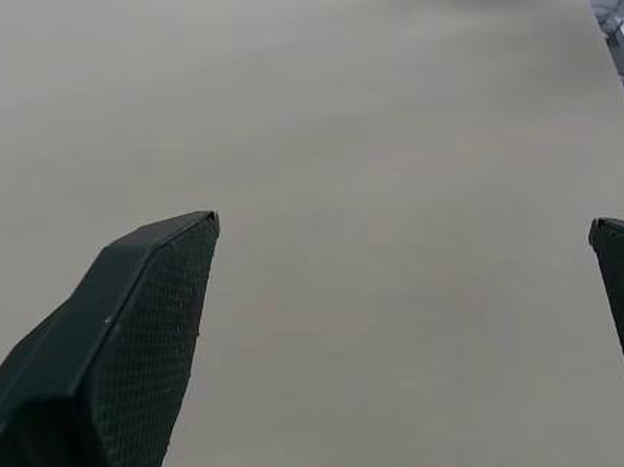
Pixel (549, 10) — depth? Reply in plain English.
=> 326 millimeters from the camera.
What depth would a depth sensor at the camera report for pixel (78, 334)? Reply in plain English.
=> About 65 millimeters.
distance from camera to pixel (151, 453)? Reply in plain English.
=> That's 74 millimeters.
How far back from the lens is pixel (613, 115)? Reply in plain English.
=> Approximately 236 millimeters.
